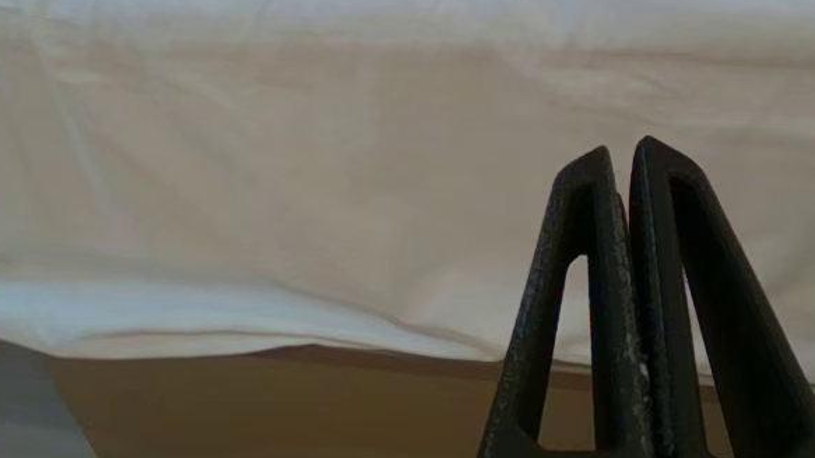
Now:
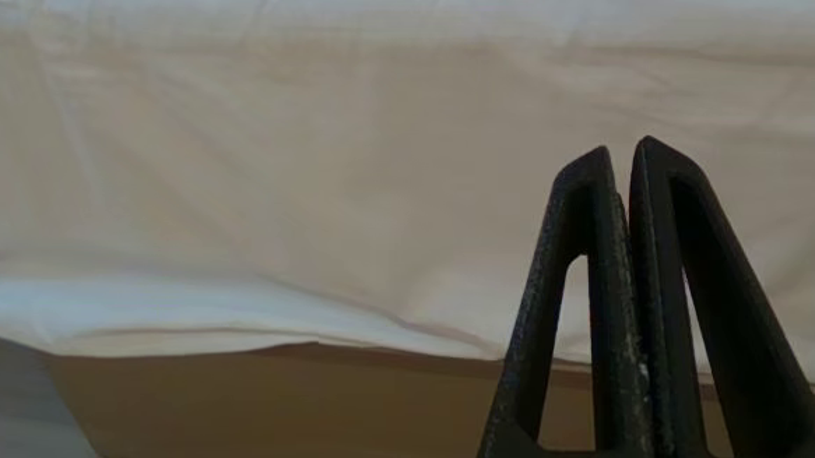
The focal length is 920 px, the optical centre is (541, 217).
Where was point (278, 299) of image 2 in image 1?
[279, 301]
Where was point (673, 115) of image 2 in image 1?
[668, 117]
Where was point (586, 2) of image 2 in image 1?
[582, 5]
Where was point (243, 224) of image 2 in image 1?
[244, 227]
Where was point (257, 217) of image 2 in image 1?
[258, 220]
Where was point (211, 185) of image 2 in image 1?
[212, 188]
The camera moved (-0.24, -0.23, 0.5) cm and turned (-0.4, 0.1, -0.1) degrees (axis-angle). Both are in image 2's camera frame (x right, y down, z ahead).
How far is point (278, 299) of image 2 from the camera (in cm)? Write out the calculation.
Match in image 1: (279, 301)
Lens distortion: small
Without the rotation = (279, 301) rotated by (0.4, -0.1, 0.1) degrees = (277, 294)
Disparity in y = 294 - 299 = -5 px, too small to triangulate
Depth ≈ 61.3 cm
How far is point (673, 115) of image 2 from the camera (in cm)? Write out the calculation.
Match in image 1: (668, 117)
Lens distortion: small
Without the rotation = (668, 117) rotated by (0.4, -0.1, 0.1) degrees = (667, 111)
Disparity in x = 667 - 673 = -6 px, too small to triangulate
Depth ≈ 49.6 cm
